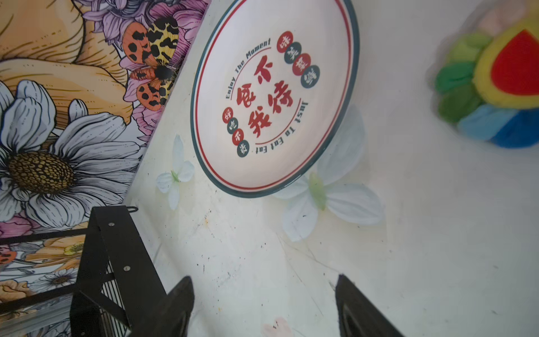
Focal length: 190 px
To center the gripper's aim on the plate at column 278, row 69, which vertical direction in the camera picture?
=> Shift up, then it points at the plate at column 278, row 69.
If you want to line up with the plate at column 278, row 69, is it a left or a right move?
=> Right, no doubt.
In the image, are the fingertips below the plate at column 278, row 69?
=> Yes.
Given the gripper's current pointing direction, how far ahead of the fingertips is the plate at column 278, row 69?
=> Close to 16.1 centimetres.
